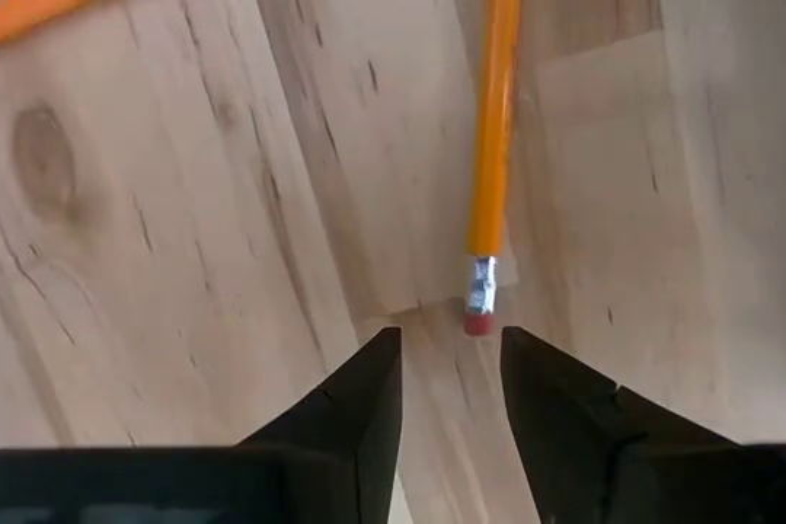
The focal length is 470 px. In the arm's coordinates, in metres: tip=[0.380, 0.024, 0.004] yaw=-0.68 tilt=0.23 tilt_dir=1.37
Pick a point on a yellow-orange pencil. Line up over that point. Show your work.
Yellow-orange pencil: pixel (483, 271)
Spot straight below the gripper: (460, 330)
Gap right in the picture ≈ 0.005 m
Gap up in the picture ≈ 0.016 m
Picture right, in the arm's axes = (cos(yaw), sin(yaw)) = (cos(-0.68), sin(-0.68)) = (0.778, -0.629)
Picture up, in the arm's axes = (-sin(yaw), cos(yaw)) = (0.629, 0.778)
Move = gap right * picture right + gap up * picture up = 0.005 * (0.778, -0.629) + 0.016 * (0.629, 0.778) = (0.014, 0.009) m
Goal = tip + move = (0.380, 0.024) + (0.014, 0.009) = (0.394, 0.033) m
Distance to move = sqrt(0.014^2 + 0.009^2) = 0.017 m
Already lined up (within 0.02 m)? 0.017 < 0.02, so yes
